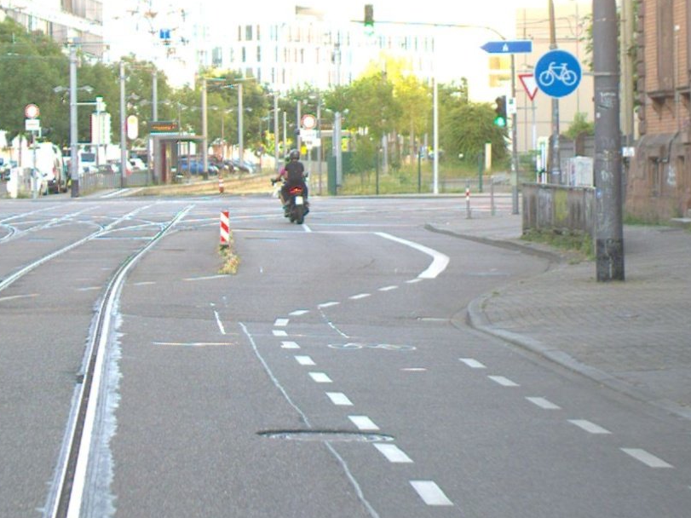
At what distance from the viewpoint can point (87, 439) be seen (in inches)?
633

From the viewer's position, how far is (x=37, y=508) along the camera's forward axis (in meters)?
12.7

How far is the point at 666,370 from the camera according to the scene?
2290 cm

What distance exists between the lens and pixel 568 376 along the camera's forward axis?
73.5 ft

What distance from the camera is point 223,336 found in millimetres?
26198

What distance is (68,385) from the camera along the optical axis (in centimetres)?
1966

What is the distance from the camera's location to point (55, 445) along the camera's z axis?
51.2 ft
